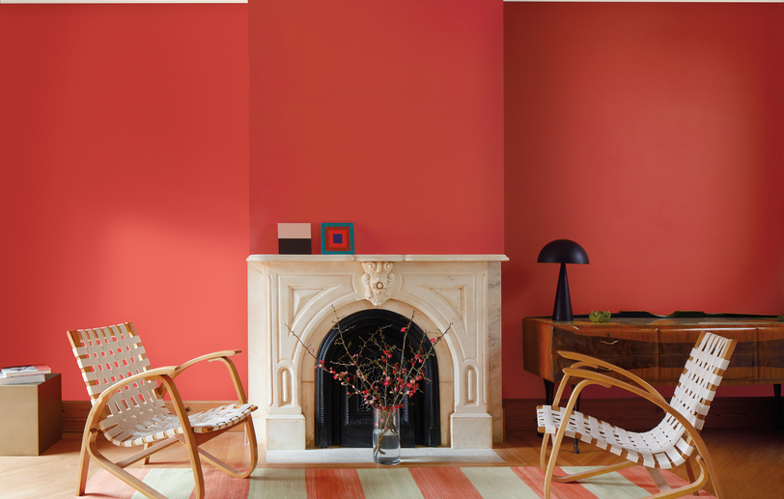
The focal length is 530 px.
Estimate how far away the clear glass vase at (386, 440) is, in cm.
323.6
